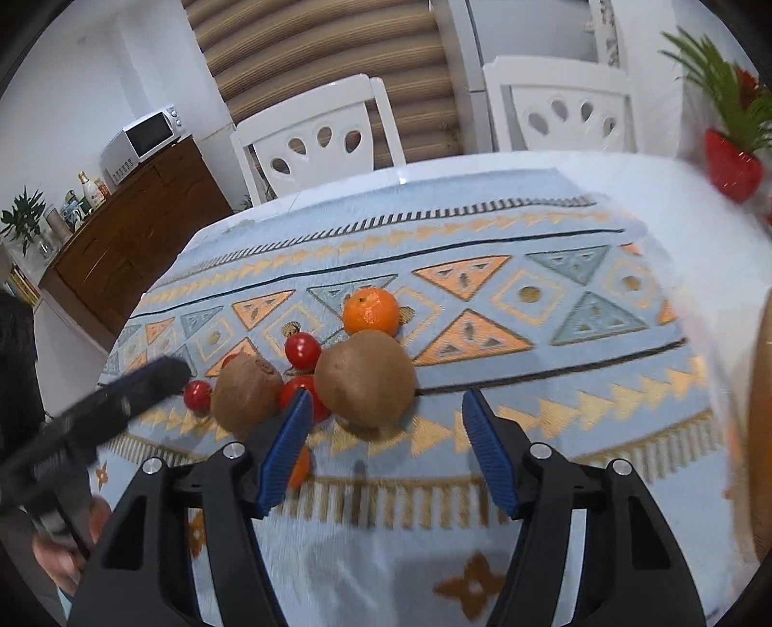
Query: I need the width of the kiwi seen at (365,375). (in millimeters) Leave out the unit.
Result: 59
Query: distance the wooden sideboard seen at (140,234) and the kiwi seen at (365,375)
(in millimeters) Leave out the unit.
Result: 1453
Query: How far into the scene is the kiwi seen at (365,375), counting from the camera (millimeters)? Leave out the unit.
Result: 156
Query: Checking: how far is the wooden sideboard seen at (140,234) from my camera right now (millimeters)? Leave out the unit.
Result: 980
